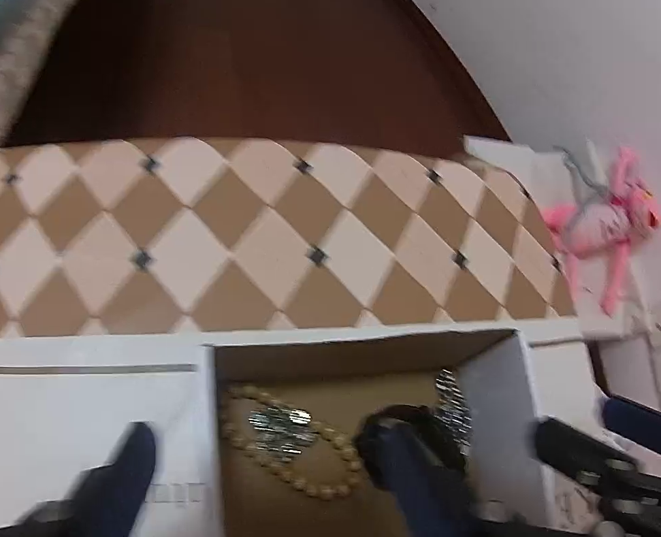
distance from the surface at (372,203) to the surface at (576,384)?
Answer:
237mm
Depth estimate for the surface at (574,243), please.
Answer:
739mm
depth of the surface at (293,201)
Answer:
314mm
